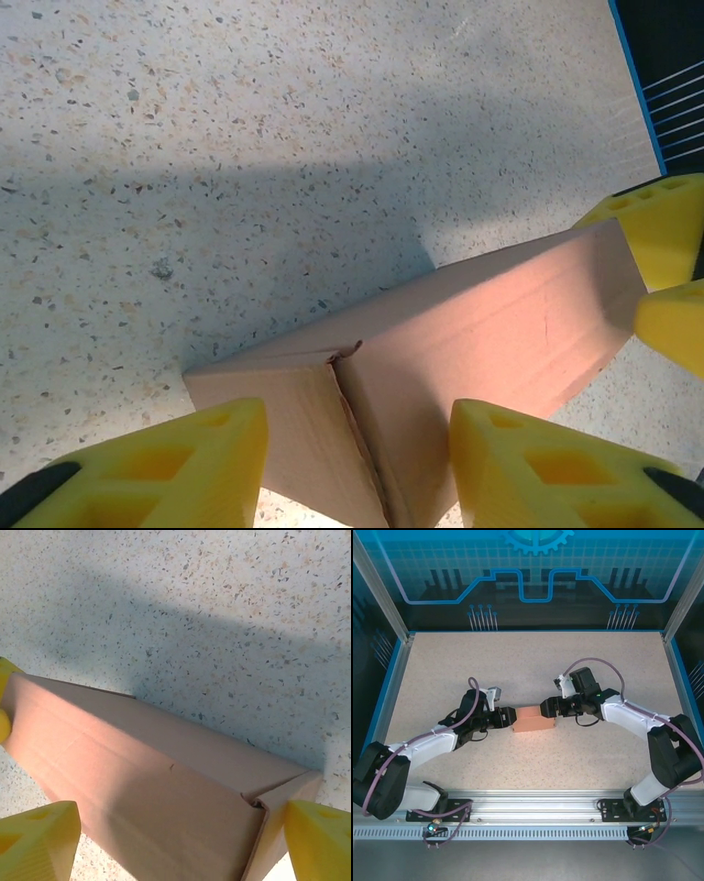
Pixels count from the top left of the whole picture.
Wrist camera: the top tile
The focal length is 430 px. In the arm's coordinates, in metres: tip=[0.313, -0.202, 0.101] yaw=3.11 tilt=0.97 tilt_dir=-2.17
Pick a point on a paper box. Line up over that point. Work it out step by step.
Paper box: at (495, 319)
Where the gripper would land: (358, 420)
Offset right in the image ≈ 0.036 m
Offset up in the image ≈ 0.025 m
Image right, in the arm's axes = (cos(yaw), sin(yaw)) = (cos(3.11), sin(3.11)) = (-1.000, 0.032)
Image up, in the arm's axes = (-sin(yaw), cos(yaw)) = (-0.032, -1.000)
Move = offset right × image right + offset up × image up = 0.036 × (-1.000, 0.032) + 0.025 × (-0.032, -1.000) = (-0.037, -0.024) m
Target = tip + move = (0.313, -0.202) + (-0.037, -0.024) = (0.276, -0.226) m
Length of the move = √((-0.037)² + (-0.024)²) = 0.044 m
Already lined up (within 0.02 m)? 0.044 ≥ 0.02, so no
